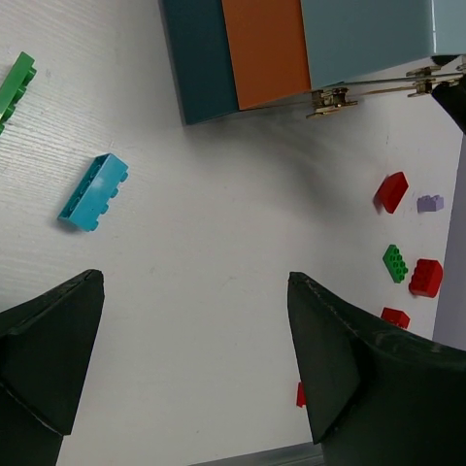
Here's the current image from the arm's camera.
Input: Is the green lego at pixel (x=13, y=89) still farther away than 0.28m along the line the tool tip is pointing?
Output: no
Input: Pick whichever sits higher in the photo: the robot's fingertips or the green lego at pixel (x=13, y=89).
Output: the green lego at pixel (x=13, y=89)
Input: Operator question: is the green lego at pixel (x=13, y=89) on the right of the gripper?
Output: no
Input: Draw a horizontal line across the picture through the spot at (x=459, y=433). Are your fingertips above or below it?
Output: above
